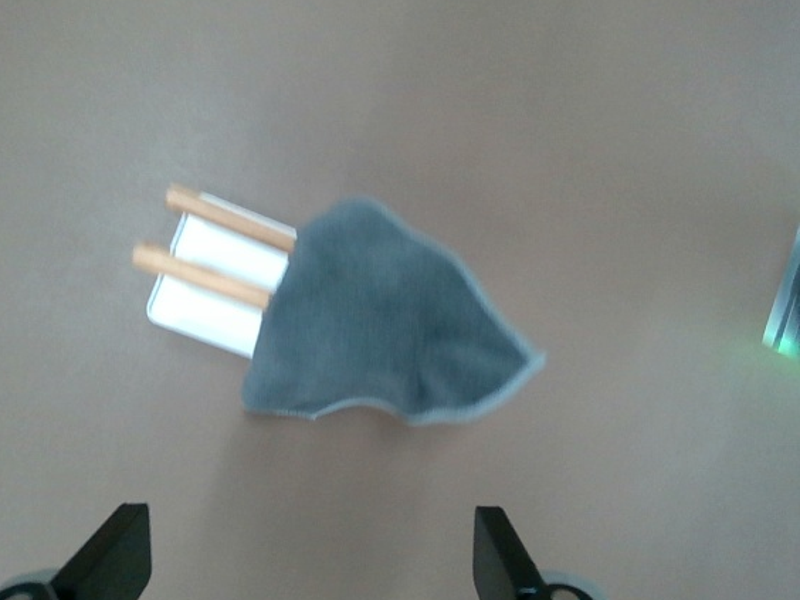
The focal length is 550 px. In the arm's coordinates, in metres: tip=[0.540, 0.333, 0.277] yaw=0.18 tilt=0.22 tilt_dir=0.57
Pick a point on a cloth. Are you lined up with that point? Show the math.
Cloth: at (379, 322)
Going straight down, the gripper lands at: (269, 389)
Gap right in the image ~ 0.083 m
Gap up in the image ~ 0.049 m
Image right, in the arm's axes = (cos(yaw), sin(yaw)) = (cos(0.18), sin(0.18)) = (0.984, 0.179)
Image up, in the arm's axes = (-sin(yaw), cos(yaw)) = (-0.179, 0.984)
Move = gap right * image right + gap up * image up = 0.083 * (0.984, 0.179) + 0.049 * (-0.179, 0.984) = (0.073, 0.063) m
New position = tip + move = (0.540, 0.333) + (0.073, 0.063) = (0.613, 0.396) m
Length of the move = sqrt(0.073**2 + 0.063**2) = 0.096 m
Lined up (within 0.02 m)? 0.096 >= 0.02, so no
